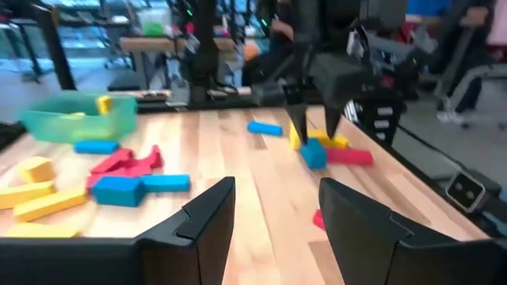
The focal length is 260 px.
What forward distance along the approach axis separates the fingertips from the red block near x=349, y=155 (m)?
roughly 0.33 metres
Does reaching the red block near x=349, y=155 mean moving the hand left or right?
right
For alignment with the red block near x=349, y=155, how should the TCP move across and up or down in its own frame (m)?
right by 0.16 metres / down by 0.12 metres
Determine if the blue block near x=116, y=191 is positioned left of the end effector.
yes
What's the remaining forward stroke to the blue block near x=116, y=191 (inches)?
roughly 8 inches
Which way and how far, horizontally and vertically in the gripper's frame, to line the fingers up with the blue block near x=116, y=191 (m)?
left by 0.20 metres / down by 0.12 metres
